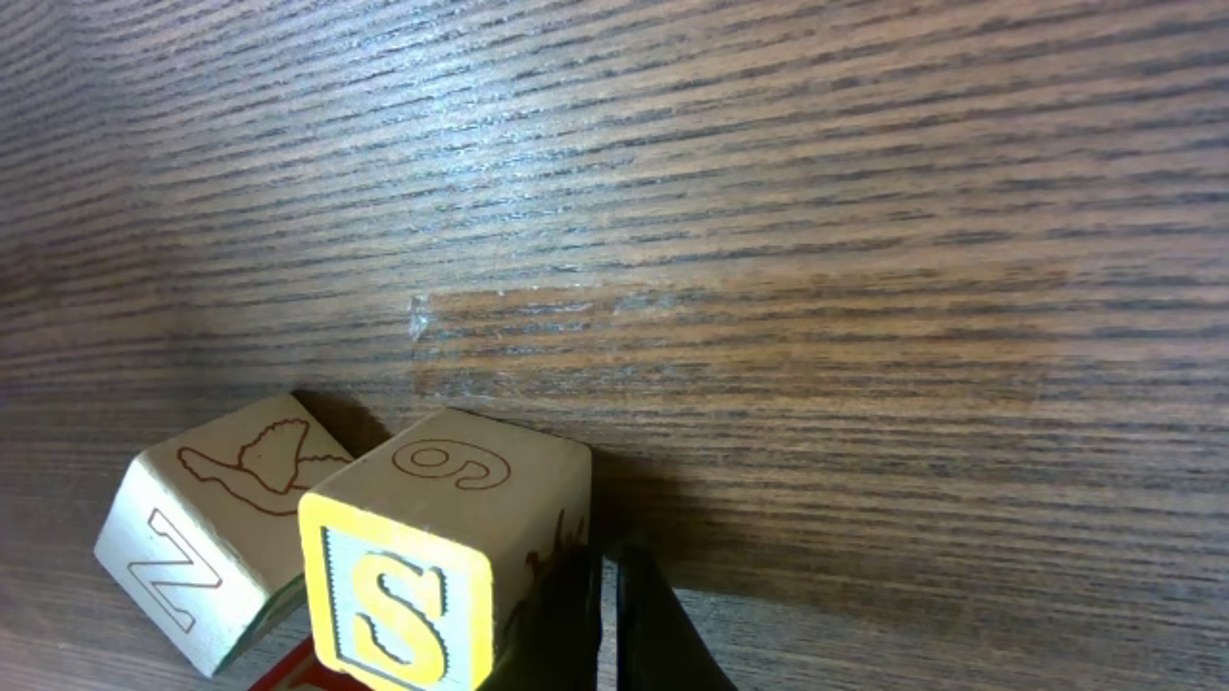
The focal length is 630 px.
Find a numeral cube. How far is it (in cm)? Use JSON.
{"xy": [436, 524], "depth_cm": 7.4}
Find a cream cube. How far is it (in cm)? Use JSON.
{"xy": [198, 540], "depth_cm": 9.2}
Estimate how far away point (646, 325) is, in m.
0.09
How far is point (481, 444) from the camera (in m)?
0.09
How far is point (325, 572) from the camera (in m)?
0.08
